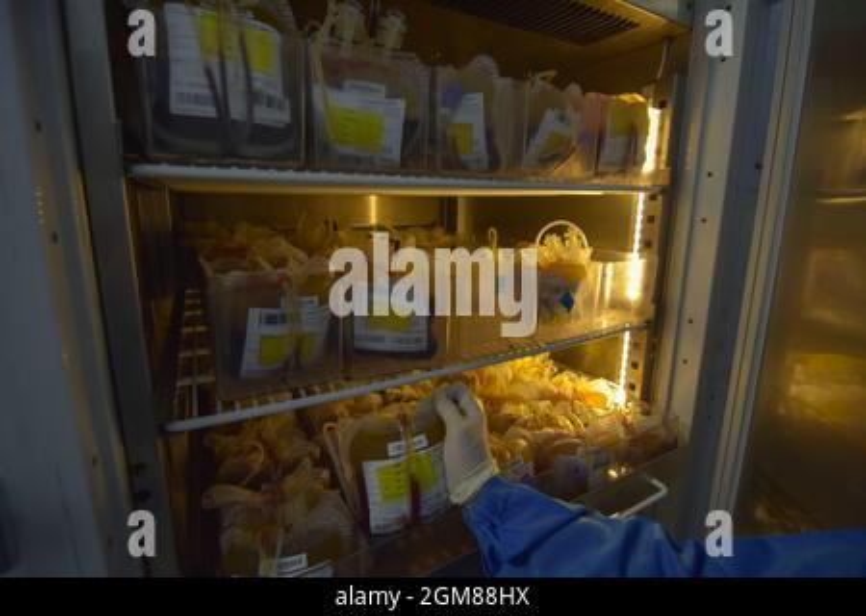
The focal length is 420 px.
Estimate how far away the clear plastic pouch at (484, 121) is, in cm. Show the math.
Edge pixels: (478, 55), (478, 173)
True span ≈ 20.0 cm
Span in the image = 173 - 55 = 118 px
Distance = focal length × true span / span in the image = 420 × 20.0 / 118 = 71.2 cm
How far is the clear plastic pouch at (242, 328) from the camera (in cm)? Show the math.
Edge pixels: (204, 260), (223, 399)
True span ≈ 20.4 cm
Span in the image = √((223 - 204)² + (399 - 260)²) = 140 px
Distance = focal length × true span / span in the image = 420 × 20.4 / 140 = 61.2 cm
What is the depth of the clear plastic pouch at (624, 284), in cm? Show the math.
Edge pixels: (625, 254), (625, 323)
True span ≈ 16.4 cm
Span in the image = 323 - 254 = 69 px
Distance = focal length × true span / span in the image = 420 × 16.4 / 69 = 99.8 cm
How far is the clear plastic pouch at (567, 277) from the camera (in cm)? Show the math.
Edge pixels: (560, 219), (566, 320)
True span ≈ 22.0 cm
Span in the image = √((566 - 560)² + (320 - 219)²) = 101 px
Distance = focal length × true span / span in the image = 420 × 22.0 / 101 = 91.5 cm
